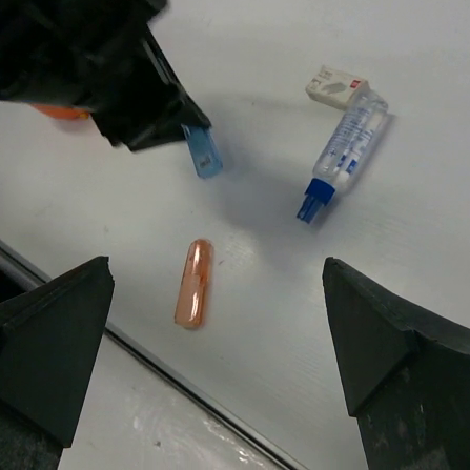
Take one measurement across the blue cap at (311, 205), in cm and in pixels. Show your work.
Physical span ≈ 3.7 cm
Endpoints: (303, 220), (325, 183)
Apparent span = √((325 - 303)² + (220 - 183)²) = 43 px
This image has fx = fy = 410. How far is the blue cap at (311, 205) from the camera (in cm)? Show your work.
Distance = focal length × physical span / apparent span = 410 × 3.7 / 43 = 35.3 cm
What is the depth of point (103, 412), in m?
0.40
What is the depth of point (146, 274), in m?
0.43
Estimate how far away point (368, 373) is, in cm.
10.0
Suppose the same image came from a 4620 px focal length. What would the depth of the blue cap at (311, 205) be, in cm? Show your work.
Distance = focal length × physical span / apparent span = 4620 × 3.7 / 43 = 397.5 cm
